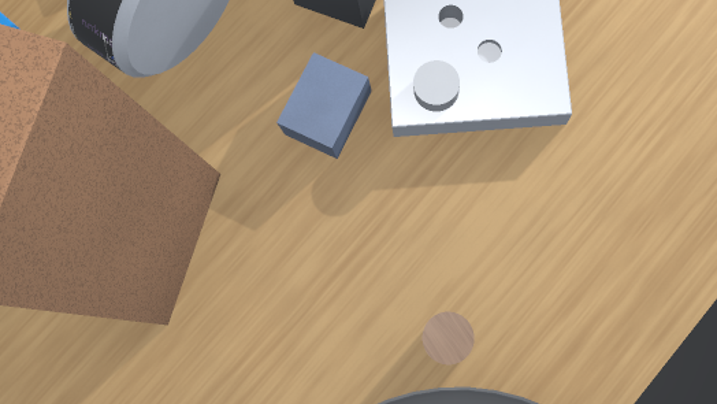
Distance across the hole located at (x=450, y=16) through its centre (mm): 12 millimetres
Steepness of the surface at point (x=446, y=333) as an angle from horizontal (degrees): 0 deg
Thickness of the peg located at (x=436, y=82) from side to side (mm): 22 millimetres
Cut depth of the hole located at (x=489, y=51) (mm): 4 millimetres
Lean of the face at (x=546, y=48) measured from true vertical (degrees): 90 deg
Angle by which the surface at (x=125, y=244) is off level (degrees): 90 deg
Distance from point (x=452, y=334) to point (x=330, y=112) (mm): 118 millimetres
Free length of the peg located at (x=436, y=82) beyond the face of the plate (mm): 11 millimetres
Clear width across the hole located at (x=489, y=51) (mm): 12 millimetres
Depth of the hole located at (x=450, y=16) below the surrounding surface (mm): 16 millimetres
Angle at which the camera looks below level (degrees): 79 deg
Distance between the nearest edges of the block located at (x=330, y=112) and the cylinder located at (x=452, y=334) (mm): 91 millimetres
